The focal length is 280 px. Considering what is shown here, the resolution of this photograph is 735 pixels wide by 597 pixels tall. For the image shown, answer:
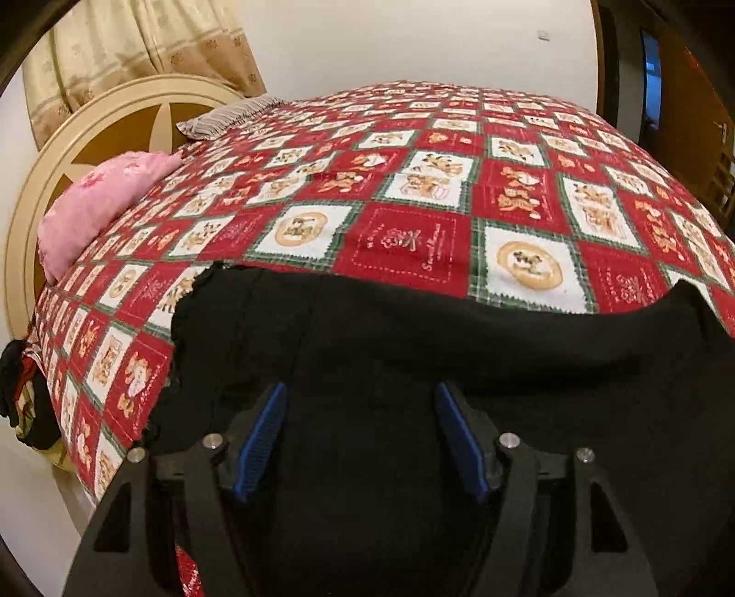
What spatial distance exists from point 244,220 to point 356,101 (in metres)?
0.75

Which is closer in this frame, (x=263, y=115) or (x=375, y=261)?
(x=375, y=261)

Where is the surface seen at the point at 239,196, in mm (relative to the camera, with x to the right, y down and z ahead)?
(-172, -168, 353)

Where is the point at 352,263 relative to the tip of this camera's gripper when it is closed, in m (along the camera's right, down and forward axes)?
(-0.004, -0.070, 0.065)

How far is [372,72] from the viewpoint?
4.763 ft

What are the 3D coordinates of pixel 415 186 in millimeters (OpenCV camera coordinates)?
(57, -129, 260)

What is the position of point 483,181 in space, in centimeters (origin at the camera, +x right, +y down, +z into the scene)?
(13.1, -13.9, 25.1)

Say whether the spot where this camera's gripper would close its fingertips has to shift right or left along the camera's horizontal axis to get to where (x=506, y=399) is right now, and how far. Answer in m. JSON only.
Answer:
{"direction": "right", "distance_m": 0.069}

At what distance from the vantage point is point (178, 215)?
0.38 m

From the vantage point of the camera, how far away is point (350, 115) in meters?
0.57

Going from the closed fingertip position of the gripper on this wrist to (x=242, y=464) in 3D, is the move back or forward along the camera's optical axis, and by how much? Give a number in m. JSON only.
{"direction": "back", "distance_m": 0.068}

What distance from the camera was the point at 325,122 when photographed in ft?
1.89

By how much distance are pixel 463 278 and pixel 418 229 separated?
0.205 feet

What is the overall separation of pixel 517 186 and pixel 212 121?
144.5 centimetres

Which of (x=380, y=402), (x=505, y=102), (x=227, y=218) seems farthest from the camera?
(x=505, y=102)

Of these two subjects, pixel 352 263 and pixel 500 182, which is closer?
pixel 352 263

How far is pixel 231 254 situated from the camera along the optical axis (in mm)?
244

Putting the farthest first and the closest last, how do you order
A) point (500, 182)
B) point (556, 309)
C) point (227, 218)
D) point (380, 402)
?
point (227, 218), point (500, 182), point (556, 309), point (380, 402)

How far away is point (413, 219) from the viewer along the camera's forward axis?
0.22 m

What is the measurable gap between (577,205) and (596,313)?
0.494 feet

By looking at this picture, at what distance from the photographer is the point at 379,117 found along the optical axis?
1.616 feet

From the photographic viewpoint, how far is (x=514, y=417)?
107 mm

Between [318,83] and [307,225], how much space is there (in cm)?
212.7

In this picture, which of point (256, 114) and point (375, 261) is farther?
point (256, 114)

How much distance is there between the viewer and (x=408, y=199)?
243 millimetres

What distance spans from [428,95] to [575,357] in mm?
928

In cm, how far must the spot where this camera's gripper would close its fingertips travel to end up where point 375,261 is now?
9.4
